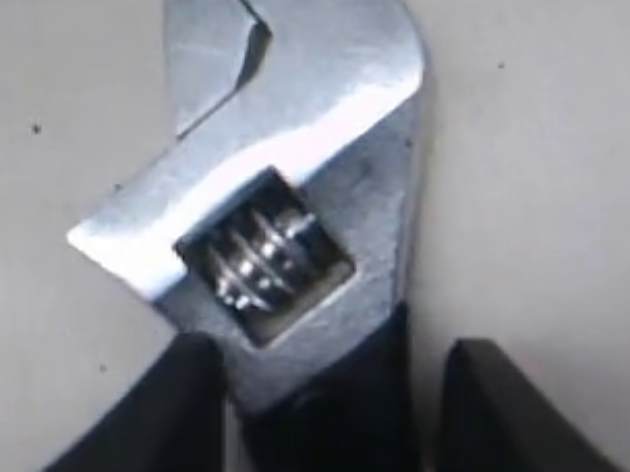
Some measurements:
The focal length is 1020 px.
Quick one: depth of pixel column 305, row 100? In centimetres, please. 11.8 cm
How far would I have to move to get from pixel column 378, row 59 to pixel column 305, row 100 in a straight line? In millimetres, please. 10 mm
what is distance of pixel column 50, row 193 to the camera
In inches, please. 5.3 in
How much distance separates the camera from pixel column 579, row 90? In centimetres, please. 12.4 cm
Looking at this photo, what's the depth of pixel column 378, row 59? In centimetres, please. 11.8 cm
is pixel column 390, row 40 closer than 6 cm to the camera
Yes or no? no
